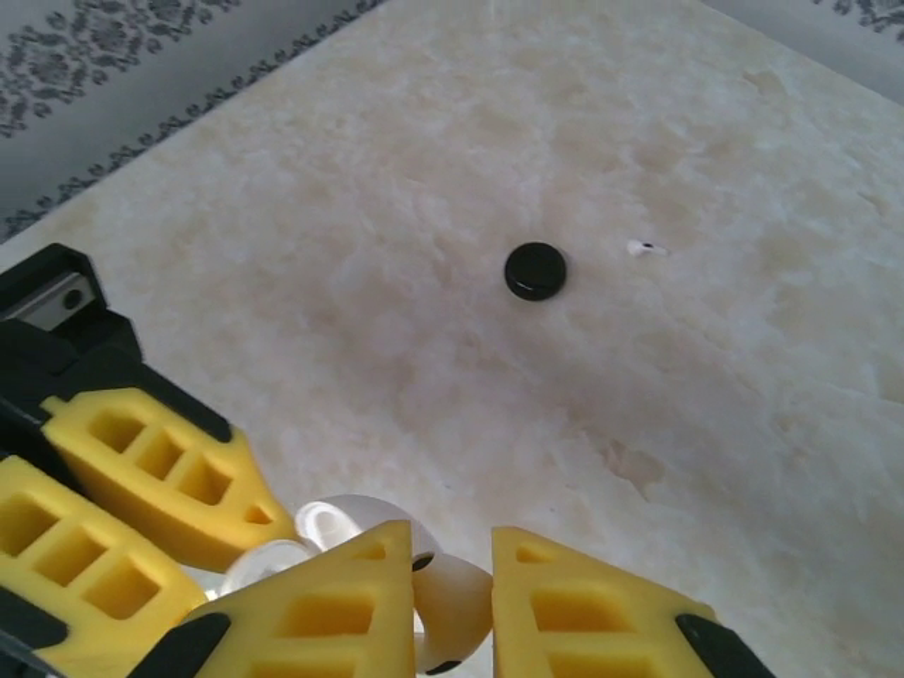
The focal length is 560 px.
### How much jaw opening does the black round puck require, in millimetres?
I'd say 48 millimetres.

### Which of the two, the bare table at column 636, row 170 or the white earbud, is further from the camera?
The bare table is the farther one.

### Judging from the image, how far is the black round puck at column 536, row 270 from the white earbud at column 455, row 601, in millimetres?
I get 356 millimetres.

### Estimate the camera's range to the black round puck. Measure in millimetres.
Roughly 428 millimetres.

